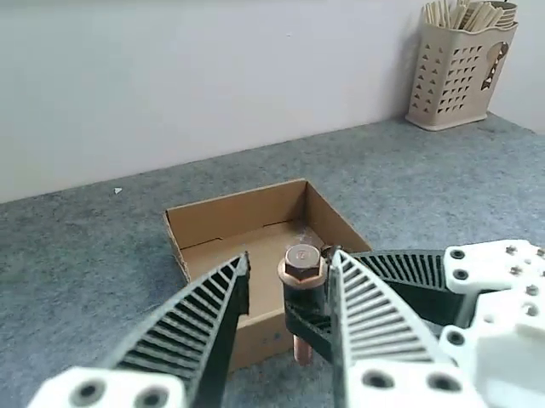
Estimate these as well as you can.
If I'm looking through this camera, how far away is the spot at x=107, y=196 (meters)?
0.46
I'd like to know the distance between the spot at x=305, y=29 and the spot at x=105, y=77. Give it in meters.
0.26
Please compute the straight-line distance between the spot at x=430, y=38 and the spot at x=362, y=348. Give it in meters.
0.58
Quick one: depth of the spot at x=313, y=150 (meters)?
0.56
